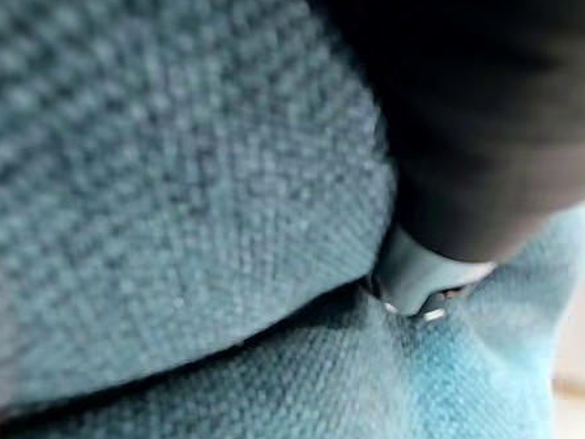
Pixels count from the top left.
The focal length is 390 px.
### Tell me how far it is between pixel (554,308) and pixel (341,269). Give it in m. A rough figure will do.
0.08 m

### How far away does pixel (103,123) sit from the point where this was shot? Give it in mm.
49 mm

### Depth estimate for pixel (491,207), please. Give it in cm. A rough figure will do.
7 cm

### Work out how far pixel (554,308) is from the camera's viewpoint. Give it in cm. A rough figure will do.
11 cm

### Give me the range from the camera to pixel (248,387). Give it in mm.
69 mm

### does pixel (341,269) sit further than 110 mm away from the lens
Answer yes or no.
No

